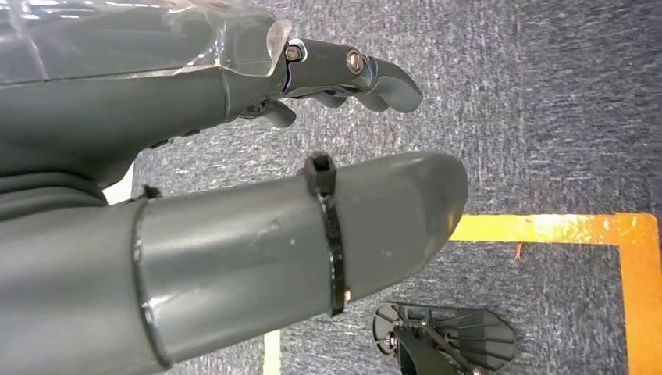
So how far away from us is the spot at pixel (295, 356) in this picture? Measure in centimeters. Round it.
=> 73 cm
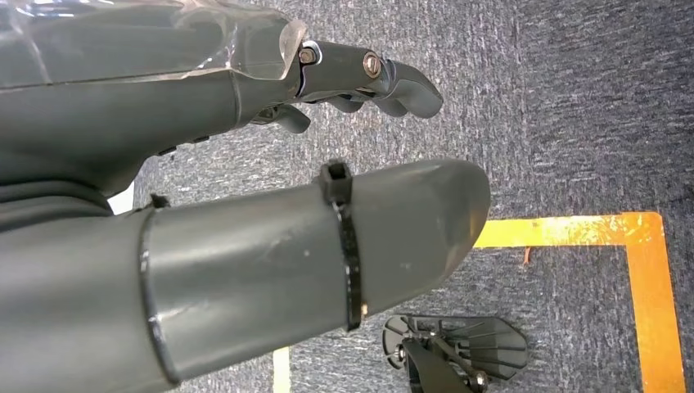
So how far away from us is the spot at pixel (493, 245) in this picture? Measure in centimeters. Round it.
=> 59 cm
